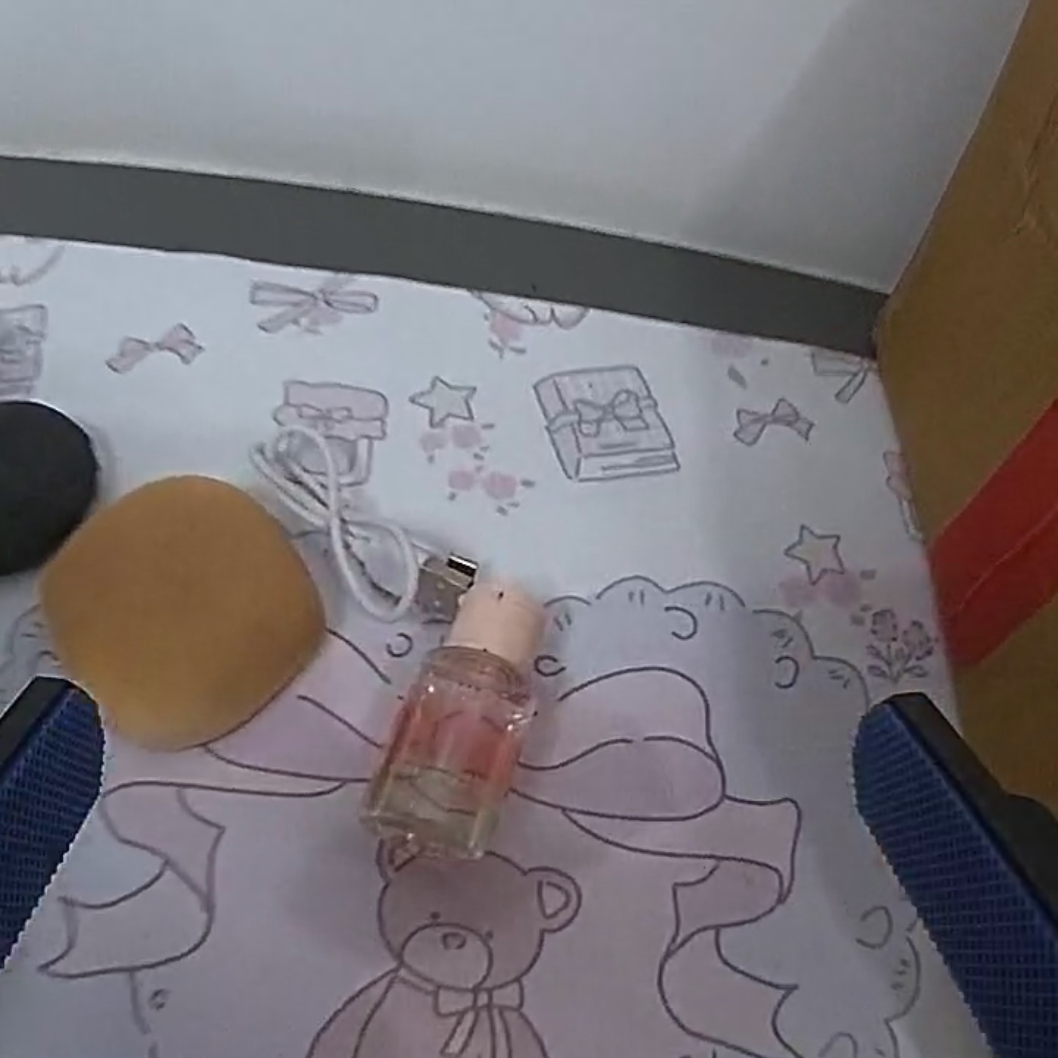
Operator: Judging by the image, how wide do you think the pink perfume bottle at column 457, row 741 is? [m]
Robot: ~0.028m
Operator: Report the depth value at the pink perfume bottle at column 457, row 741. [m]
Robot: ~0.181m
